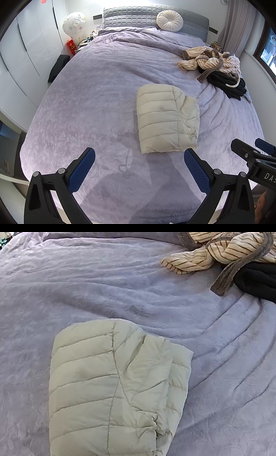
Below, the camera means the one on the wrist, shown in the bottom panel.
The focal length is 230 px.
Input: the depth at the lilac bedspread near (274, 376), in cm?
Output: 40.5 centimetres
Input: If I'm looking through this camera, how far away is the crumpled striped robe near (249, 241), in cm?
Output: 52.0 centimetres
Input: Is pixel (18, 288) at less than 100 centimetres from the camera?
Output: yes
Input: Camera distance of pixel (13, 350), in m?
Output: 0.566 metres
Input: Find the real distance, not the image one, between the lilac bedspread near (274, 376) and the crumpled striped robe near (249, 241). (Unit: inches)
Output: 14.5 inches
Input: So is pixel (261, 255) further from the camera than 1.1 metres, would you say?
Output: no
